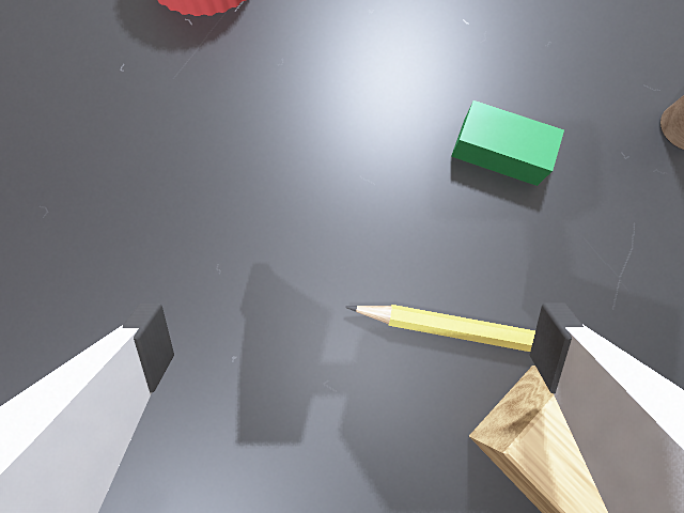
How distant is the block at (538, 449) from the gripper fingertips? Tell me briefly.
Measured from the fingertips, the block at (538, 449) is 0.064 meters away.
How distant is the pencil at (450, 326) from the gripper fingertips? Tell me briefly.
Measured from the fingertips, the pencil at (450, 326) is 0.056 meters away.
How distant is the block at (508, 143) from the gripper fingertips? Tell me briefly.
Measured from the fingertips, the block at (508, 143) is 0.107 meters away.
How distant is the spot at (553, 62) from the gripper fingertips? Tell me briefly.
Measured from the fingertips, the spot at (553, 62) is 0.168 meters away.
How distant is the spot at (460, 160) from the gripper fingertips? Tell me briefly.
Measured from the fingertips, the spot at (460, 160) is 0.104 meters away.
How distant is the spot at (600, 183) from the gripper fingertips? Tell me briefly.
Measured from the fingertips, the spot at (600, 183) is 0.137 meters away.
